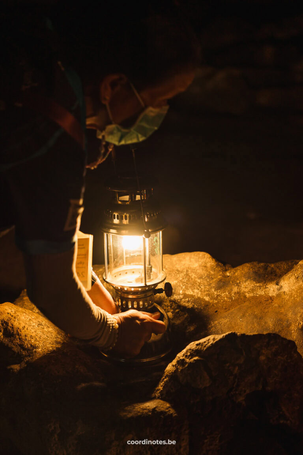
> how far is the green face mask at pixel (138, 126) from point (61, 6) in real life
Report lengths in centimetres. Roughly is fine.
23
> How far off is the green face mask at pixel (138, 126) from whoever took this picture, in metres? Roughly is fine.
1.07
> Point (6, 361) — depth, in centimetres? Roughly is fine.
121
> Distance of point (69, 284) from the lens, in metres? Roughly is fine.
1.04
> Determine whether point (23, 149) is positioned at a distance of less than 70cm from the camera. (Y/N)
N
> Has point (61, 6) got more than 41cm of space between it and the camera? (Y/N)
Y
